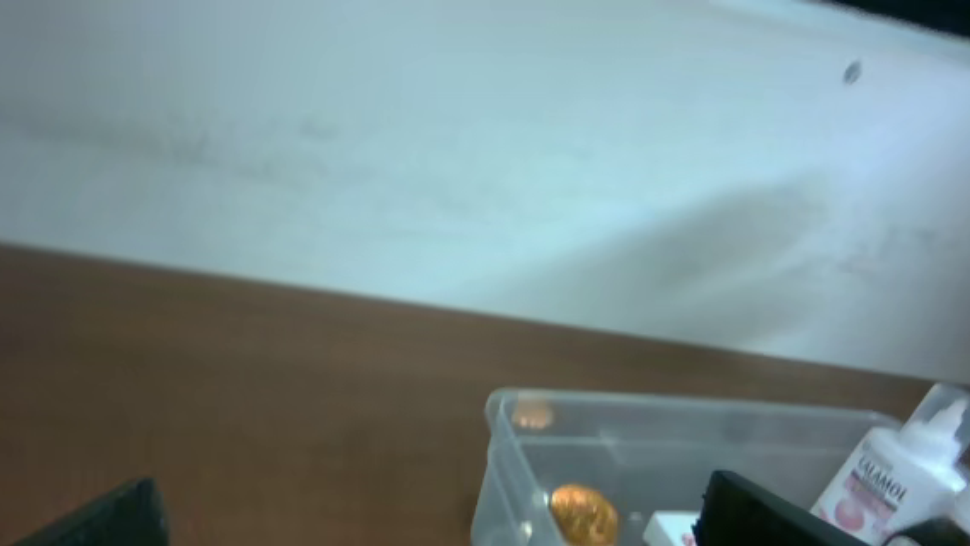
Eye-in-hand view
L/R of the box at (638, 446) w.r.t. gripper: Right
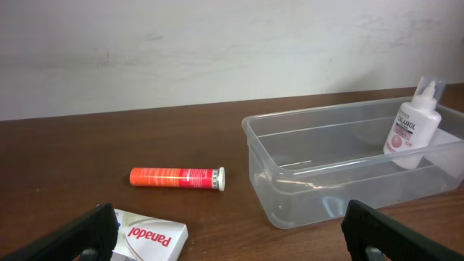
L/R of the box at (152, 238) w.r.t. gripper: Left
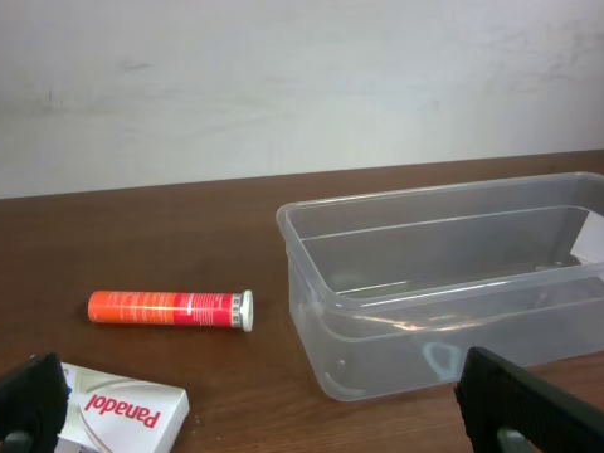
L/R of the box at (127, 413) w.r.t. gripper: Left
